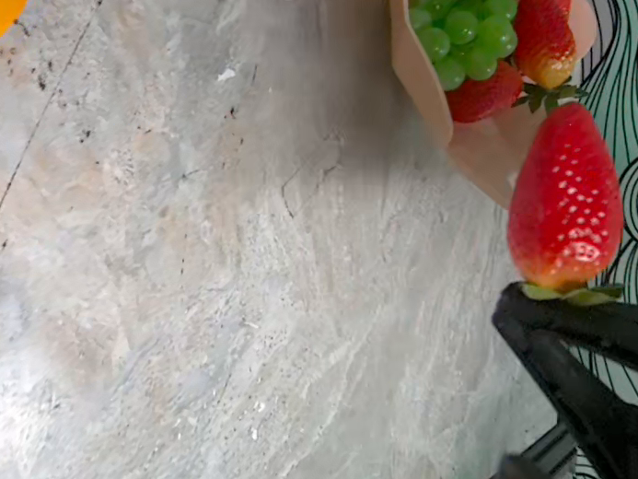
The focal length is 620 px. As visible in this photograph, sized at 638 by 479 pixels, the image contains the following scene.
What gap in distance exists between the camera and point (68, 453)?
9.35 inches

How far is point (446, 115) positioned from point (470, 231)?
19.9 centimetres

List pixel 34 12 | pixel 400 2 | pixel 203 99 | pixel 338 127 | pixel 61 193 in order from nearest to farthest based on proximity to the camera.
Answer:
pixel 34 12, pixel 61 193, pixel 203 99, pixel 400 2, pixel 338 127

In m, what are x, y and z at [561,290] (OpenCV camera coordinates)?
(0.075, 0.013, 0.223)

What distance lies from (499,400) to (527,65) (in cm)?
30.4

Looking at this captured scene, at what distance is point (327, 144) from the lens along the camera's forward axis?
34.5cm

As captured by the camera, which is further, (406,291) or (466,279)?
(466,279)

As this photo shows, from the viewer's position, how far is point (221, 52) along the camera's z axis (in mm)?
269

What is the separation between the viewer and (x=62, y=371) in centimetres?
22.8

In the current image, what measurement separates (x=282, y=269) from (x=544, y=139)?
15.3cm

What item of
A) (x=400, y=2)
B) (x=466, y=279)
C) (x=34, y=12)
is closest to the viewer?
(x=34, y=12)

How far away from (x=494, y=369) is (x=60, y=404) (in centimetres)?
42.5

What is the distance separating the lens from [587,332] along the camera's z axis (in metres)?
0.231

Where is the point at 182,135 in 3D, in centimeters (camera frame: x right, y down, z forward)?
(-5.9, -4.1, 25.8)

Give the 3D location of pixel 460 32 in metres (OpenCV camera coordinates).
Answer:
(0.079, -0.112, 0.364)

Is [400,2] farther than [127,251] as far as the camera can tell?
Yes

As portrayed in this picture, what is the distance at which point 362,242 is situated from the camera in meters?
0.387

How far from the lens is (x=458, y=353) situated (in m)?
0.520

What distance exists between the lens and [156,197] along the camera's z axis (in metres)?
0.252

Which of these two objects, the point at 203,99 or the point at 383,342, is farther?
the point at 383,342

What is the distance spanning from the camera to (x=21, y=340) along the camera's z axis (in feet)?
0.696

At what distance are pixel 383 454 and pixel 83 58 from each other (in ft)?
1.053

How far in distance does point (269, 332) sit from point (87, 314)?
0.113 meters
